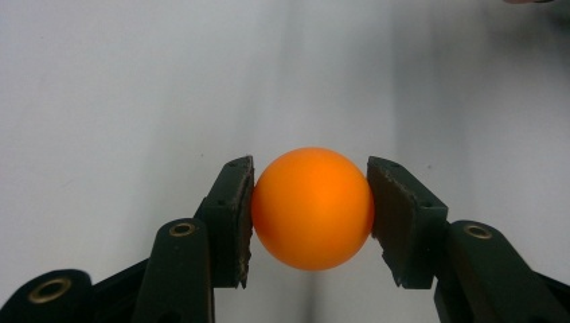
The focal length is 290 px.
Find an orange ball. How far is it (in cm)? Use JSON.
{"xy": [311, 198], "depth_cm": 6.9}
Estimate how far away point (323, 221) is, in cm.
6.8
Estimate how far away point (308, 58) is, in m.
0.203
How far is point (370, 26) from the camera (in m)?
0.210
